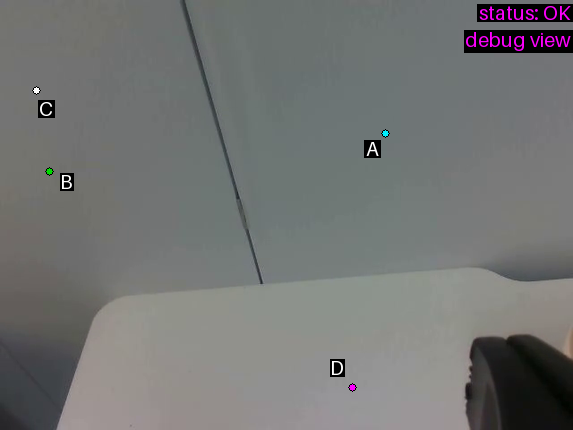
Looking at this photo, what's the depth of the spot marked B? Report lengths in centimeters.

56.3

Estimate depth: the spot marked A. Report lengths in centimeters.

52.7

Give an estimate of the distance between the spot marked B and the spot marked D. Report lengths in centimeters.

38.4

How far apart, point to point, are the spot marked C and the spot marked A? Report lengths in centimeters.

32.1

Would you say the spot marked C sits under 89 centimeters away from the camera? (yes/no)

yes

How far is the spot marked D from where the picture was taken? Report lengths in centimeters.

58.3

